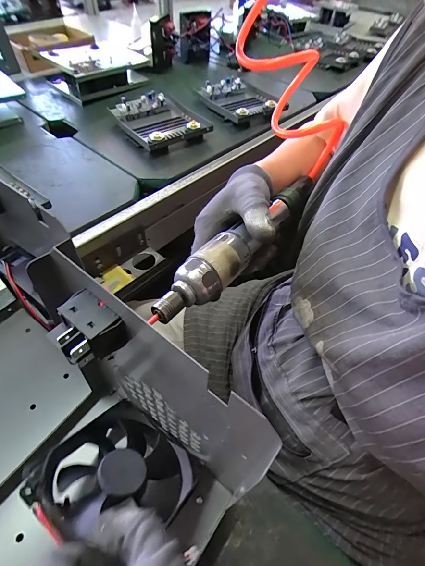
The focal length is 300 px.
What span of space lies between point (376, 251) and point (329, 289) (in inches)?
1.86

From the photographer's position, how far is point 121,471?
21.6cm

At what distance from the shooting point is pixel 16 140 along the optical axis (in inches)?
23.33

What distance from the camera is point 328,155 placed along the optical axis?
0.38 metres

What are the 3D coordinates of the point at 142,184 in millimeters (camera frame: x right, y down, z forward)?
(-126, -178, 542)

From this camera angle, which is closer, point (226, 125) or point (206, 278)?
point (206, 278)

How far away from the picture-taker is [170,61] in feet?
2.96

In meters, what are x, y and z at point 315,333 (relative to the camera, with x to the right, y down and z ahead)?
(0.095, 0.046, 0.275)

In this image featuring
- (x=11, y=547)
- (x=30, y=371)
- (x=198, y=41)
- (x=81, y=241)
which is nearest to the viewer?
(x=11, y=547)

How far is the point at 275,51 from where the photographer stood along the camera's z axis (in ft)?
3.55

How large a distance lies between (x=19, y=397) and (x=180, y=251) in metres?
0.41

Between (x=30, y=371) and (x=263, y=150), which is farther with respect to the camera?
(x=263, y=150)

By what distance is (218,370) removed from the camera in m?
0.49

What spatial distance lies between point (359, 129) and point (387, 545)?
16.53 inches

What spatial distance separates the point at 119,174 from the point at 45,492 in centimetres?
49.8

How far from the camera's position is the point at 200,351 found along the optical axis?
1.679 feet

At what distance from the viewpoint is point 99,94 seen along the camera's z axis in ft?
2.35

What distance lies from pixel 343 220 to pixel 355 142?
69 millimetres

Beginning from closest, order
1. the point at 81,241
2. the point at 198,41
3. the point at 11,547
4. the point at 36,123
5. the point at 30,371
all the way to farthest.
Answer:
the point at 11,547, the point at 30,371, the point at 81,241, the point at 36,123, the point at 198,41

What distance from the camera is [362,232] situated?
24.6 cm

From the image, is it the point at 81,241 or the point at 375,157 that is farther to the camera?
the point at 81,241

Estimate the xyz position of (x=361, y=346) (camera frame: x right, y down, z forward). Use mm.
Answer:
(108, 46, 217)

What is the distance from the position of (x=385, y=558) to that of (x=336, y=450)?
0.14 meters
